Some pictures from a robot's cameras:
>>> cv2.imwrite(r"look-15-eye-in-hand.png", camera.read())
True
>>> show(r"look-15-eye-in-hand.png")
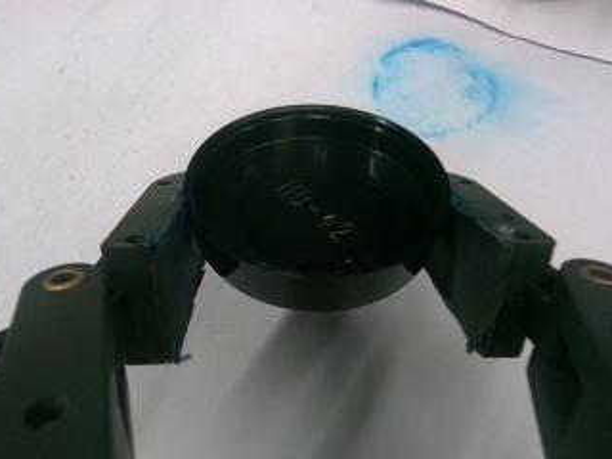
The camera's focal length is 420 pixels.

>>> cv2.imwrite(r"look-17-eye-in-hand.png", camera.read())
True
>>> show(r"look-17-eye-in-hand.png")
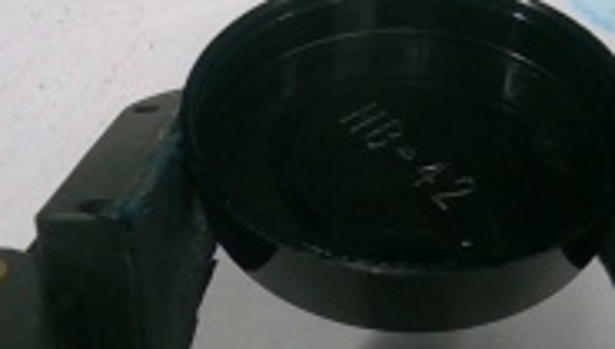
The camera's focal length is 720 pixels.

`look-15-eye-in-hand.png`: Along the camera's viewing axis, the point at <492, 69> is 160 millimetres out.
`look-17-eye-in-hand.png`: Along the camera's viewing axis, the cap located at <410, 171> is 85 millimetres out.
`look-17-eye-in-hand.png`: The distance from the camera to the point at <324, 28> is 92 millimetres.
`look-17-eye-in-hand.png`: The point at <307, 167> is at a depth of 87 millimetres.
